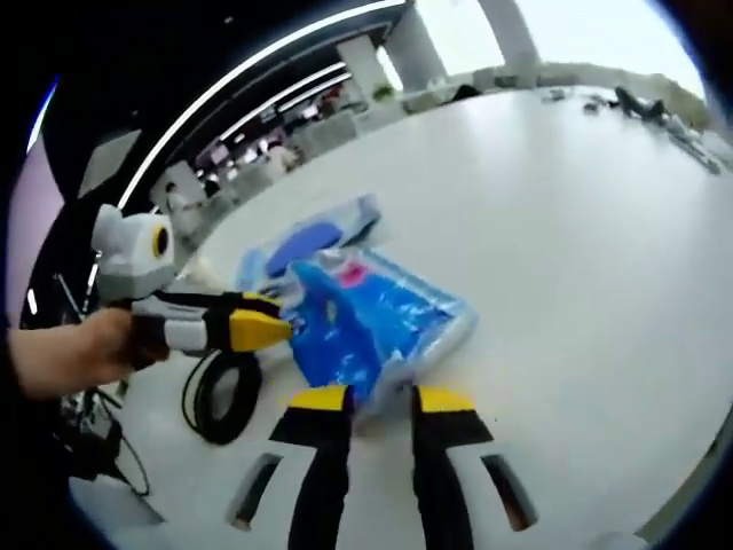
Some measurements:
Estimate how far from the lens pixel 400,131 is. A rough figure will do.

26 inches

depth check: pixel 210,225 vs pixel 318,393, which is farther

pixel 210,225

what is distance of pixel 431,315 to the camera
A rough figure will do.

5 inches

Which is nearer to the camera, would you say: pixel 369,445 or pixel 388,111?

pixel 369,445

